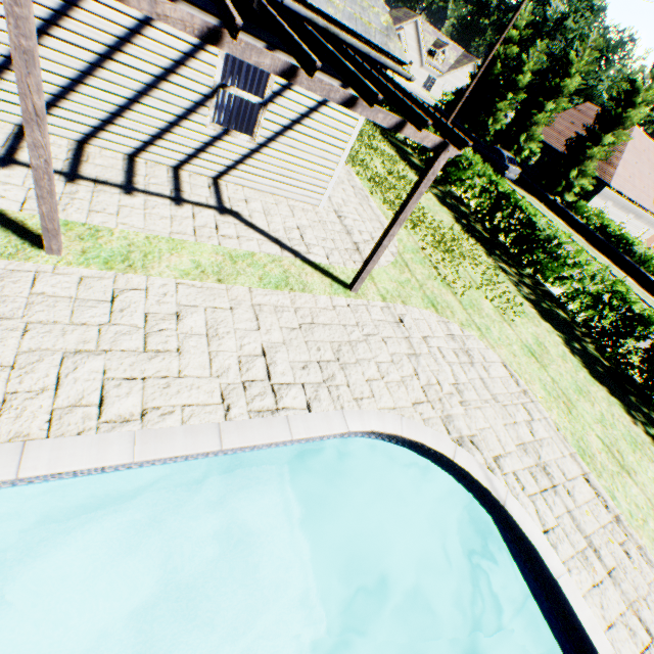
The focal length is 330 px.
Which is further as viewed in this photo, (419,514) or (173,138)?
(173,138)

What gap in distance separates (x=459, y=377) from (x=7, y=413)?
21.2ft

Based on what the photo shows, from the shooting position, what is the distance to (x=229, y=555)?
535 centimetres

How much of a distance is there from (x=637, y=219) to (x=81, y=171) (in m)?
44.5

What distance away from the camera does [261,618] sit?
198 inches

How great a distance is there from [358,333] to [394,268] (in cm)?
306

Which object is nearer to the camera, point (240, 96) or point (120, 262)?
point (120, 262)

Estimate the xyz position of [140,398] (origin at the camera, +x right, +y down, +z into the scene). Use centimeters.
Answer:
(-204, 78, 358)

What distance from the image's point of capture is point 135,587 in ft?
15.1

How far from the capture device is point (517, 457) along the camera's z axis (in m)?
5.59

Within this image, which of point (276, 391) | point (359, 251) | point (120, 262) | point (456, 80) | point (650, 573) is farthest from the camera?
point (456, 80)

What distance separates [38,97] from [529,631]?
862cm

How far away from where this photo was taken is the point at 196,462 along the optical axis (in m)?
3.82

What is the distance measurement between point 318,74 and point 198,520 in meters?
8.41

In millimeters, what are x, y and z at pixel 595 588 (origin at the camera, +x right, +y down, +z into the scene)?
(3707, 3609, 4520)

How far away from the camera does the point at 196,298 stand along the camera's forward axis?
190 inches

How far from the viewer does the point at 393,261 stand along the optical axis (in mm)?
8492

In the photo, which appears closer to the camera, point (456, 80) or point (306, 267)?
point (306, 267)

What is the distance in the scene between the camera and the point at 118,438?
3.20 m

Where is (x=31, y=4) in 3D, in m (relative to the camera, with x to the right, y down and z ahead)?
(-2.43, -2.65, 2.69)

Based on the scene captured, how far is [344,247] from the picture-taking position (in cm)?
780

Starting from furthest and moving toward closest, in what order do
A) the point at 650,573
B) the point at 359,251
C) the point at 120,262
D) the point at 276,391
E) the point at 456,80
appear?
the point at 456,80, the point at 359,251, the point at 650,573, the point at 120,262, the point at 276,391

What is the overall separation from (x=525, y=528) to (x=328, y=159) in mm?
7972
